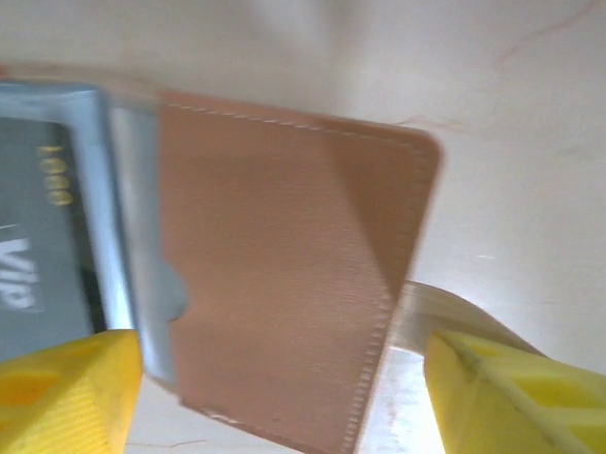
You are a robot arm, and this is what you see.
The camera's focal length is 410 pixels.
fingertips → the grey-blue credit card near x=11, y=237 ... 7 centimeters
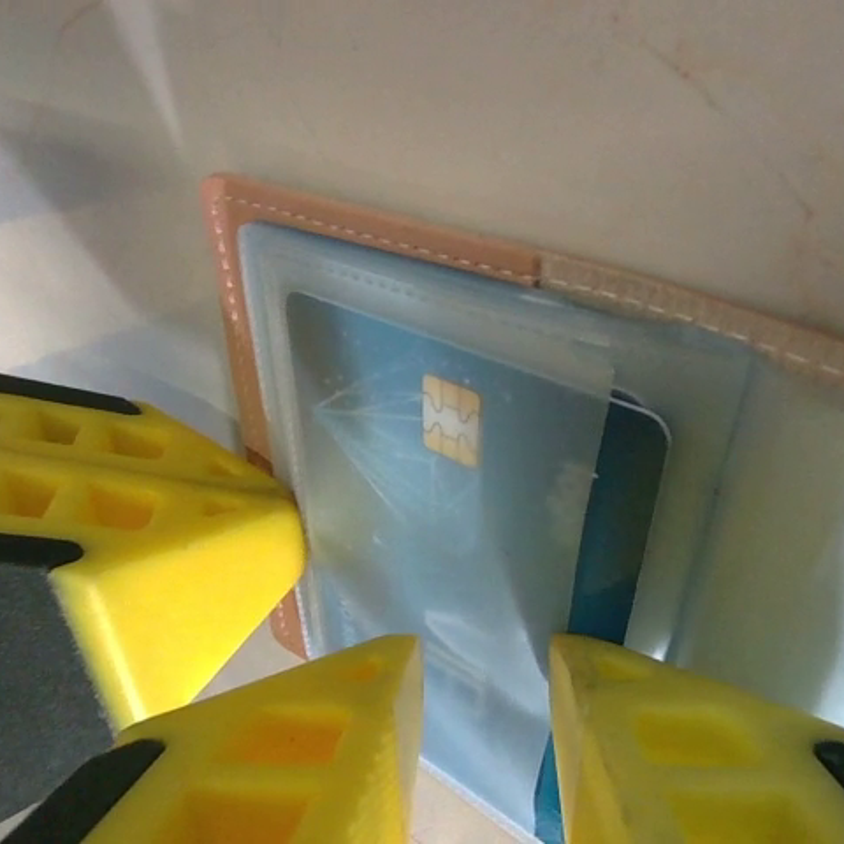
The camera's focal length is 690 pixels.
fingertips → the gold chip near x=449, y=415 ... 4 centimeters
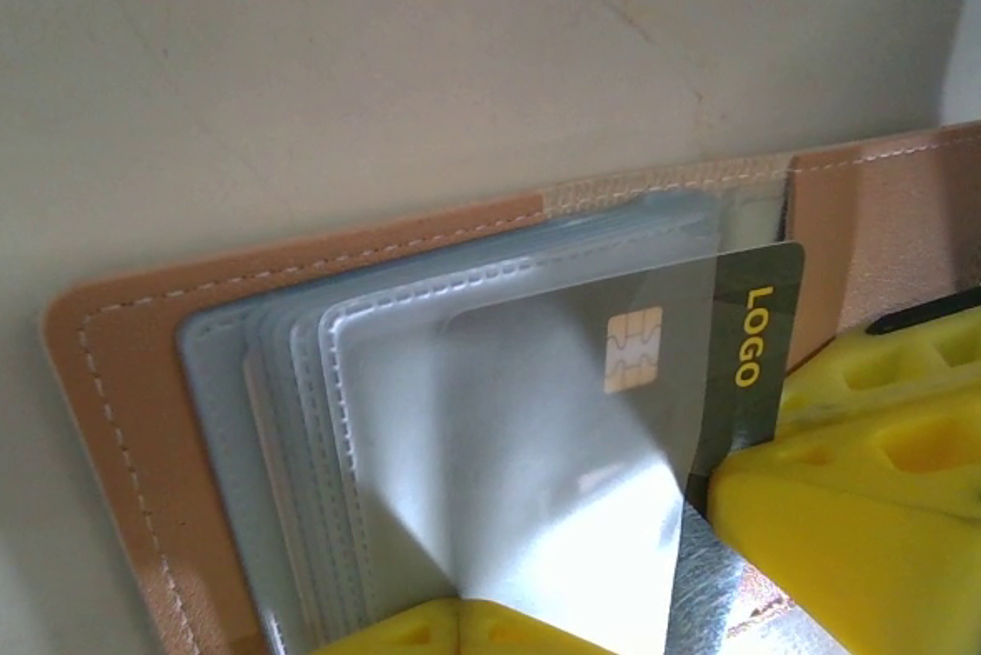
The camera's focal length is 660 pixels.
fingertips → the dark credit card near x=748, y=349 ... 6 centimeters
